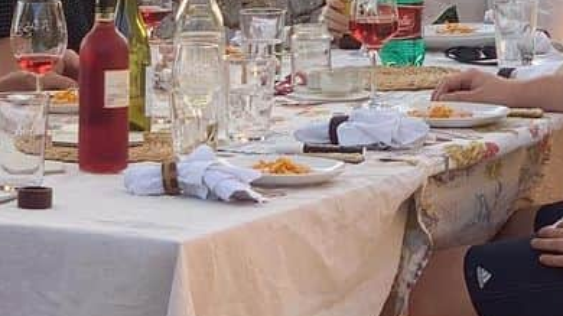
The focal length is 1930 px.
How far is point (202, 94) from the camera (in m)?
3.375
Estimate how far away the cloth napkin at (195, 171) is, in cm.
299.0
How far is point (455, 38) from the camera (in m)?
4.977
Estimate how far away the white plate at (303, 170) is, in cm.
306.6
